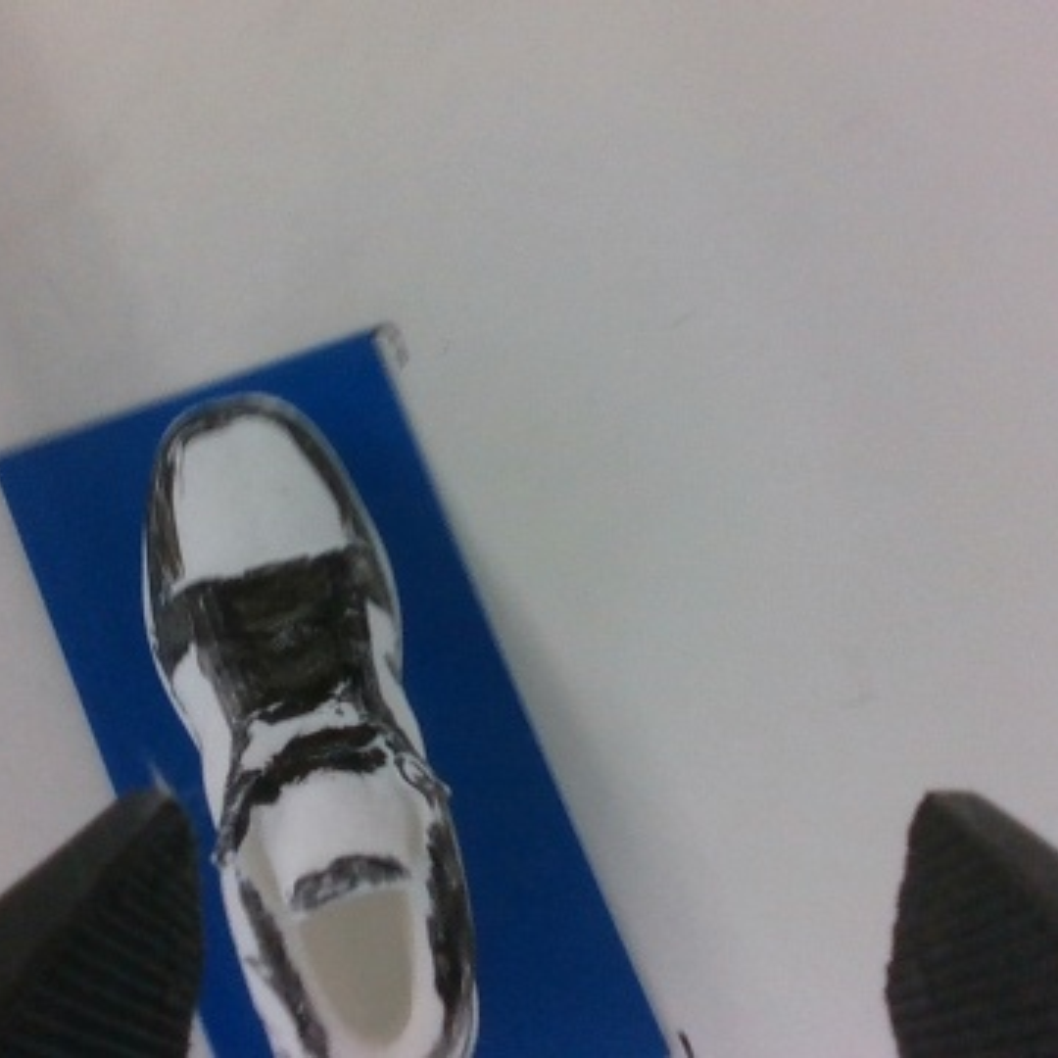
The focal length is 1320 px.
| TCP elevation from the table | 19.5 cm |
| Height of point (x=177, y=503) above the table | 4.9 cm |
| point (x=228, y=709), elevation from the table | 5.9 cm |
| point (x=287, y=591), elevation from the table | 5.8 cm |
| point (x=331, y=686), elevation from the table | 6.2 cm |
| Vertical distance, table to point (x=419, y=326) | 0.0 cm |
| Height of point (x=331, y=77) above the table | 0.0 cm |
